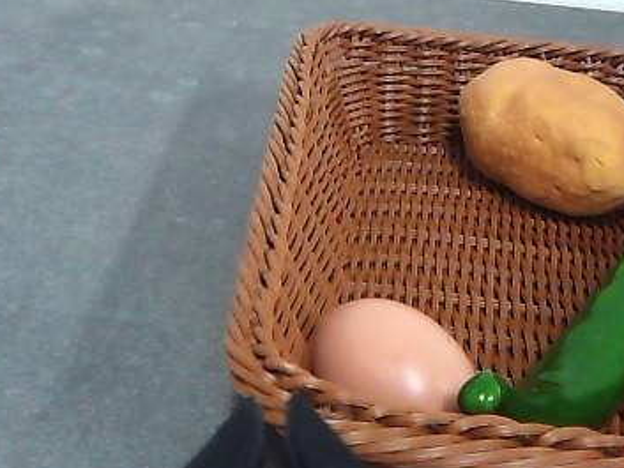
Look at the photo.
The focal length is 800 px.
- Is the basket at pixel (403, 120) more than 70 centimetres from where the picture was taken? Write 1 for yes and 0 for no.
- 0
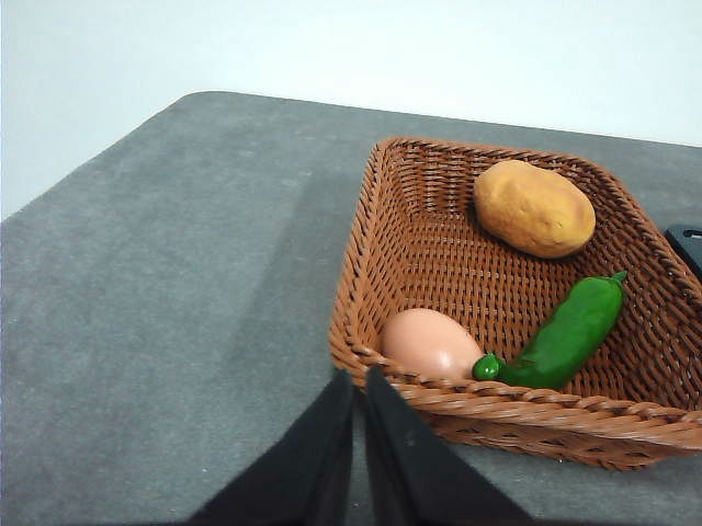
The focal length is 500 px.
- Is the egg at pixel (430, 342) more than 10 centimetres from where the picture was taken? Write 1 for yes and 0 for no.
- 1
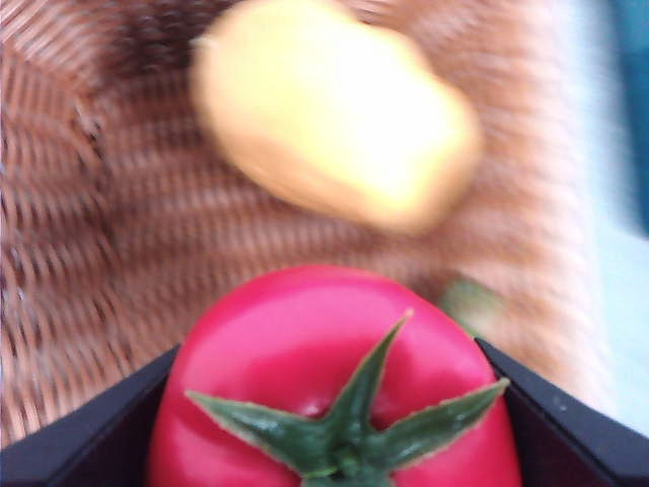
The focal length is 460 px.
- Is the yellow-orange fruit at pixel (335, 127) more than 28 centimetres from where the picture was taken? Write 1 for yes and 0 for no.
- 0
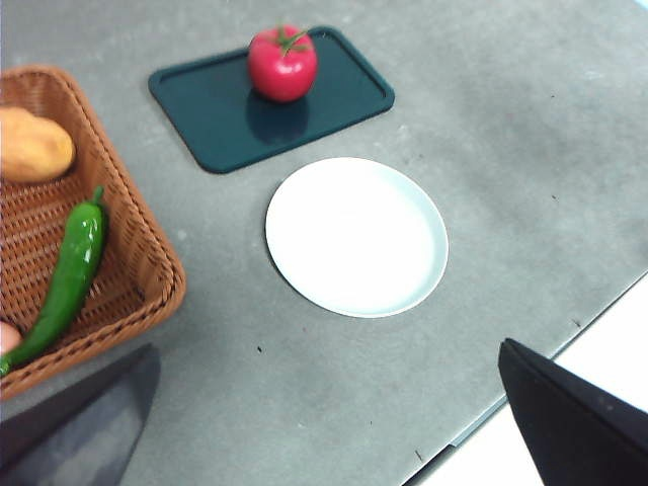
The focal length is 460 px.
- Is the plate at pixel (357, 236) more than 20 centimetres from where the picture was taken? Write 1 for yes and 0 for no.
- 1
